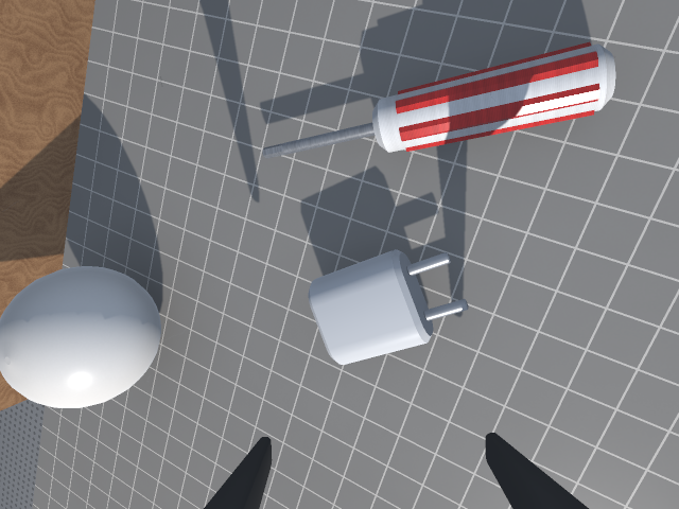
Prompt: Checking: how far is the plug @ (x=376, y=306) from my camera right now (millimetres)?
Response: 151 mm.

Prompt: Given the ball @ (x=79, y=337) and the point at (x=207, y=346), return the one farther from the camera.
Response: The point at (x=207, y=346).

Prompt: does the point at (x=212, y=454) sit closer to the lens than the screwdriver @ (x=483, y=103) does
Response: Nope.

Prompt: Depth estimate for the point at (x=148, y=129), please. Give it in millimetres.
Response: 209 mm.

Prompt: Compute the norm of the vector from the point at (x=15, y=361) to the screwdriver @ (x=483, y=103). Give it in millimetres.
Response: 207 mm.

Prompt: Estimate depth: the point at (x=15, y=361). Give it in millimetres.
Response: 163 mm.

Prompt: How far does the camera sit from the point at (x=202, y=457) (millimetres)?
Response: 225 mm.

